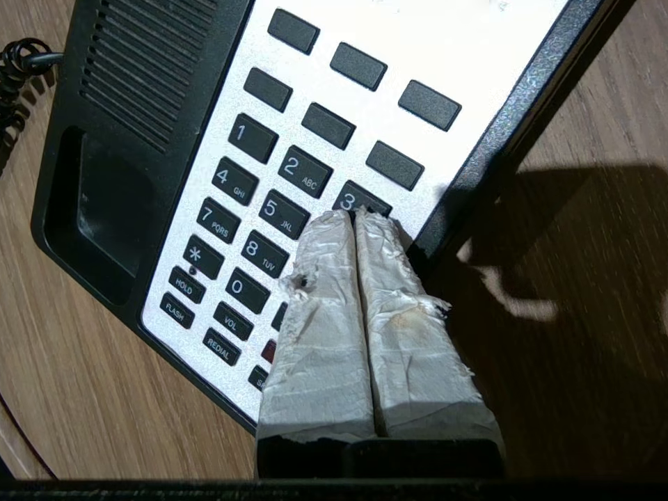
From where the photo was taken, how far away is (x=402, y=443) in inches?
2.48

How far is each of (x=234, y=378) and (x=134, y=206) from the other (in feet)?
0.254

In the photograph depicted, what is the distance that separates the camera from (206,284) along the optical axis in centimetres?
15.6

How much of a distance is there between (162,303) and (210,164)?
2.28 inches

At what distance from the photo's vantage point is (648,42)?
0.128m

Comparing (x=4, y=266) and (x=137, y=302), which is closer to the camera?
(x=137, y=302)

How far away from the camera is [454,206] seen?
119mm

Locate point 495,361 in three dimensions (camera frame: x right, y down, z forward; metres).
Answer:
(0.057, 0.039, 0.162)

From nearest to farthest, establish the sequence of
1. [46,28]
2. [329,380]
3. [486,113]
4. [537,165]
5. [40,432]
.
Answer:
[329,380], [486,113], [537,165], [46,28], [40,432]

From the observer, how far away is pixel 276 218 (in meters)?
0.139

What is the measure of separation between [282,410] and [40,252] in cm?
21.0

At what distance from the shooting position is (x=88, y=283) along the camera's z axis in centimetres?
18.0

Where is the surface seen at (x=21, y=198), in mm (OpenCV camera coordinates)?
(-160, -27, 221)

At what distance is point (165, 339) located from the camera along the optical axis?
0.171 meters

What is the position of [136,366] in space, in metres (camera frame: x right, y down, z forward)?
(-0.097, 0.057, 0.215)

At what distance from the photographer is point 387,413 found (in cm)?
7.0

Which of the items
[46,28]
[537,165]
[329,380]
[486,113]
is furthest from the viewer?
[46,28]

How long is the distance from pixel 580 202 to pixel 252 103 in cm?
10.6

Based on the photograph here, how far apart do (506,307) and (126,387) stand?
0.181 m

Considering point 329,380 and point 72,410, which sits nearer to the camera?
point 329,380

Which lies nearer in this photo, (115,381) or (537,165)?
(537,165)

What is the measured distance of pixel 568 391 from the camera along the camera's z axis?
154mm

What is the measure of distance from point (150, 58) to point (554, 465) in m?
0.198
